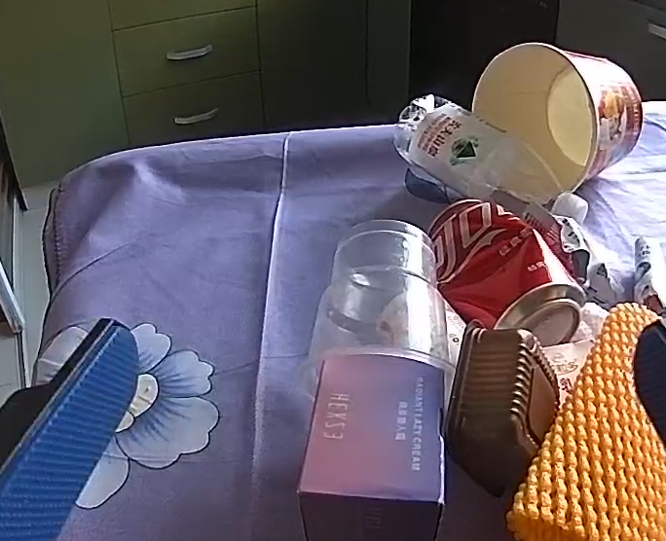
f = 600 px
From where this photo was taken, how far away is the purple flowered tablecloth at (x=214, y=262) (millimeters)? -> around 442 millimeters
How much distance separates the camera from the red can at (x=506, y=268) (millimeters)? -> around 346 millimeters
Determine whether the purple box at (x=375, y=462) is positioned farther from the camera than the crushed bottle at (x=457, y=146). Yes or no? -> no
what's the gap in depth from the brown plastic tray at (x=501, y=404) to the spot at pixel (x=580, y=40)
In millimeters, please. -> around 897 millimeters
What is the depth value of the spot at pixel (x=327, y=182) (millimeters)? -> around 526 millimeters
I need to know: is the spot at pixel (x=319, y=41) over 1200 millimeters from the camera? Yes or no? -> yes
